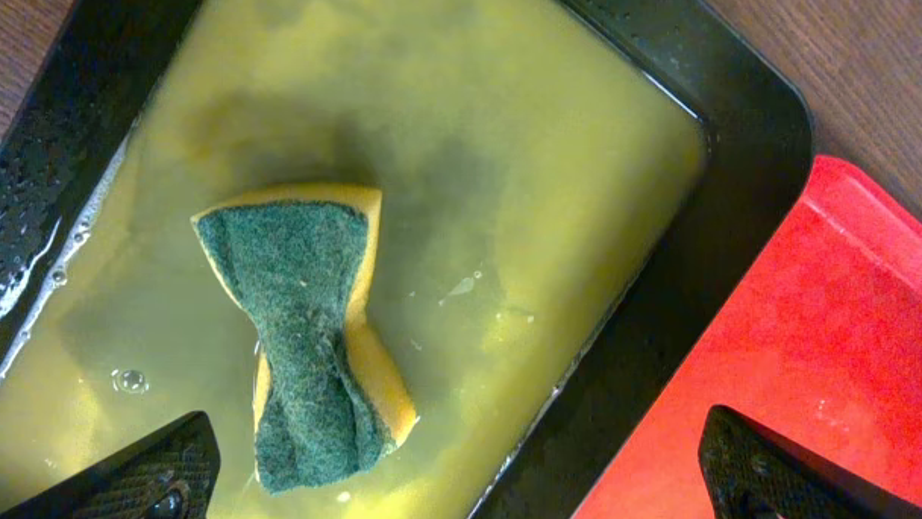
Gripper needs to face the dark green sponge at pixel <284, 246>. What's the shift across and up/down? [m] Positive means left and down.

(0.050, -0.015)

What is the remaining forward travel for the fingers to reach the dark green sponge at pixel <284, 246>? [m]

0.056

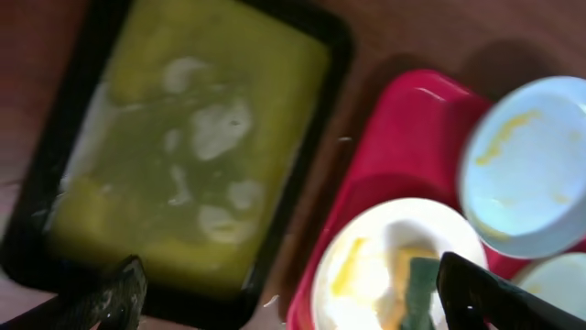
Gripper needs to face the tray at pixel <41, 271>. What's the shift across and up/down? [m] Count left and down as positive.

(0.190, 0.097)

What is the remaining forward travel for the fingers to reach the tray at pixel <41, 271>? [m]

0.092

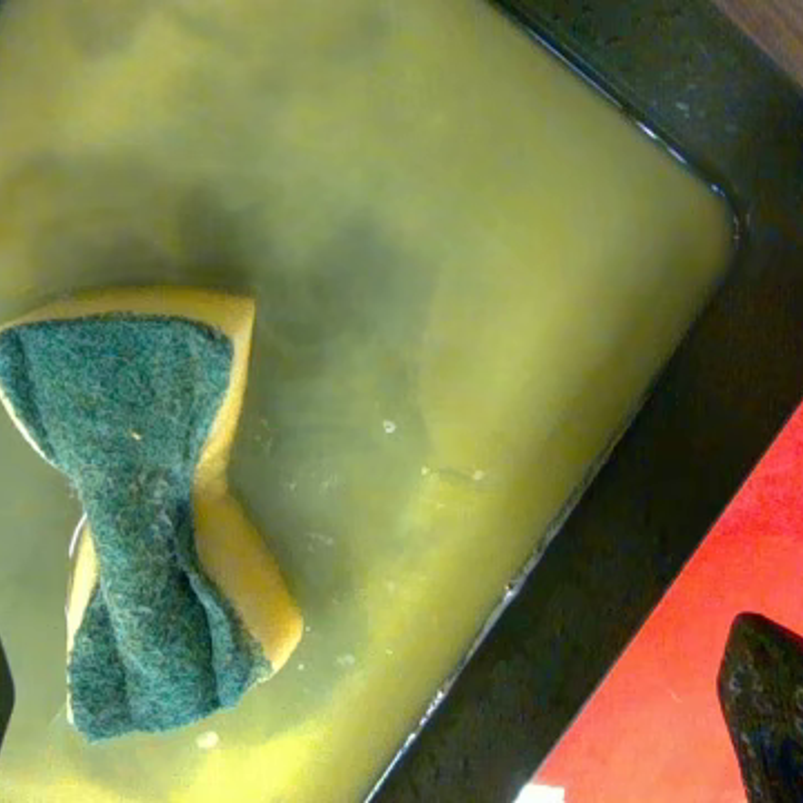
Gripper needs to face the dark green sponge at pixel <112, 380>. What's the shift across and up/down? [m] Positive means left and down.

(0.049, -0.015)

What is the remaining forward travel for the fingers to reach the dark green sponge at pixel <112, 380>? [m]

0.056

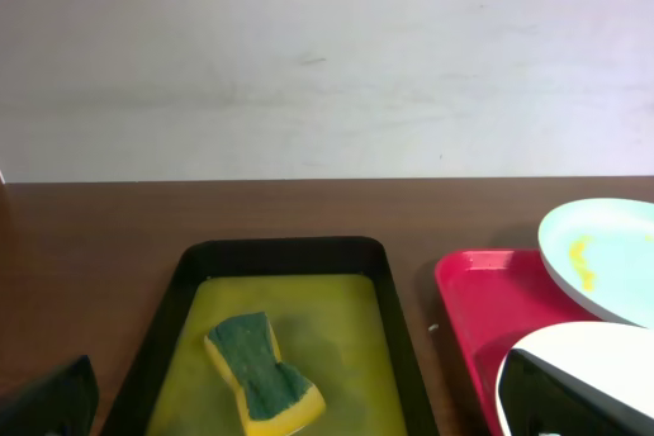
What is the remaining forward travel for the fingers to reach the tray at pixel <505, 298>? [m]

0.231

